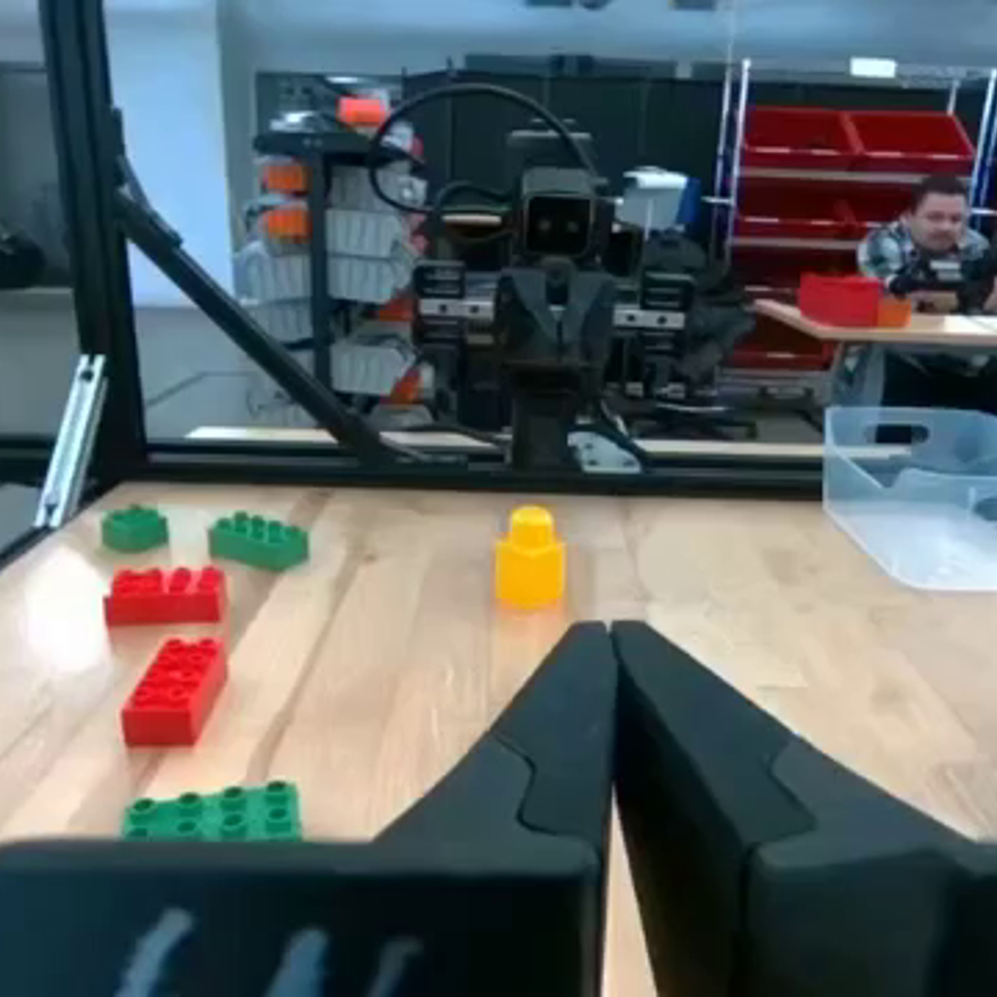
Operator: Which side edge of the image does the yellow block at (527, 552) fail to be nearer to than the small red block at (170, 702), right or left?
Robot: left
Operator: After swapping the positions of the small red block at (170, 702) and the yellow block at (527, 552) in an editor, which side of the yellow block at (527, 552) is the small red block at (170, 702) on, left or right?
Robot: right
